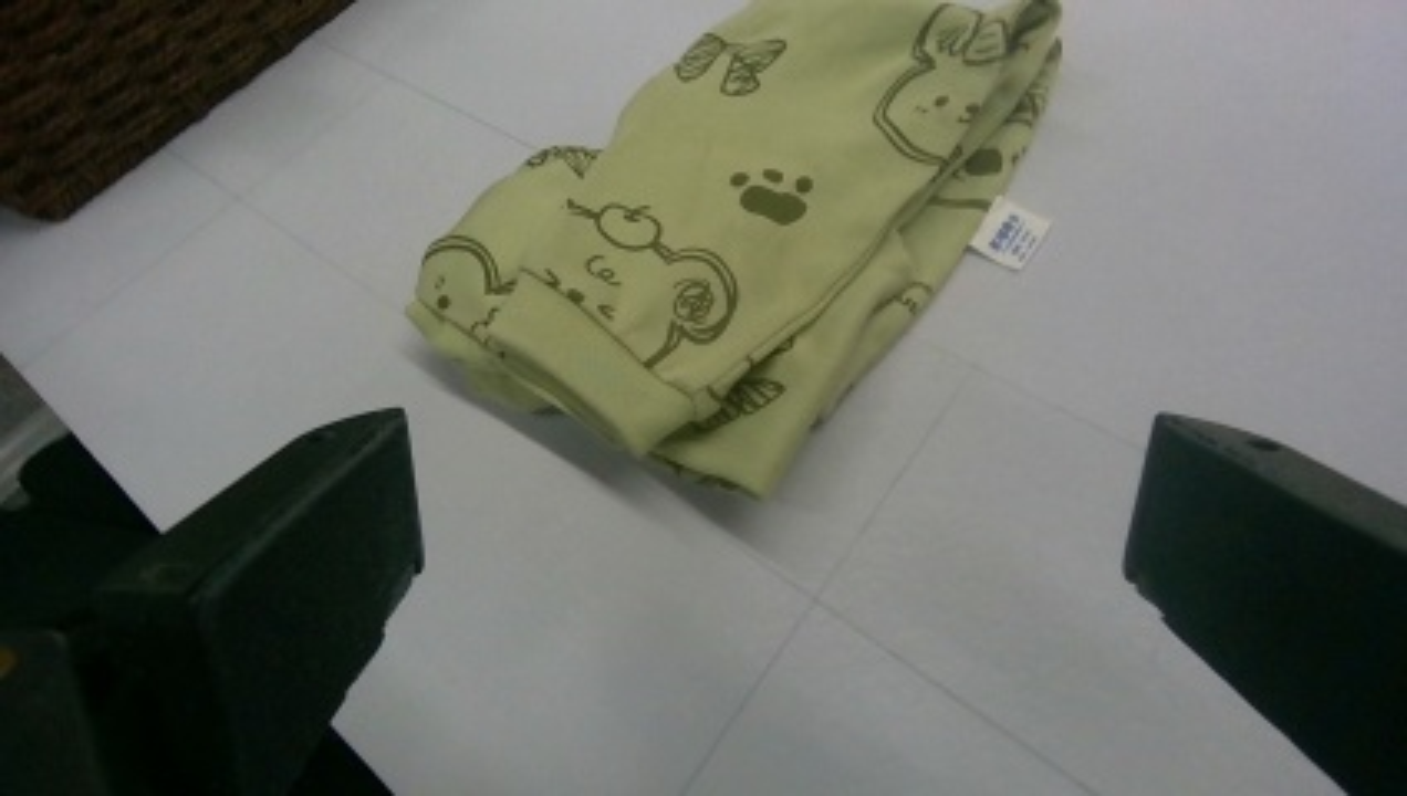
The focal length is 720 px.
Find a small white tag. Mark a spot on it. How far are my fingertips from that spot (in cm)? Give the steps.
Where the fingertips would meet: at (759, 438), depth: about 11.2 cm
Small white tag: at (1013, 230), depth: about 25.4 cm
Forward = object depth - fingertip depth = 25.4 - 11.2 = 14.2 cm
Right of the fingertips: about 10.1 cm
Down from the fingertips: about -6.5 cm
Total distance = sqrt(forward^2 + right^2 + down^2) = sqrt(14.2^2 + 10.1^2 + (-6.5)^2) = 18.6 cm
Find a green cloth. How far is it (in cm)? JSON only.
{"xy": [671, 286], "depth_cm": 22.2}
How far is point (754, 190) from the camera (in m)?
0.246
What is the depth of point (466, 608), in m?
0.214
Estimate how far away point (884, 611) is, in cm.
19.9
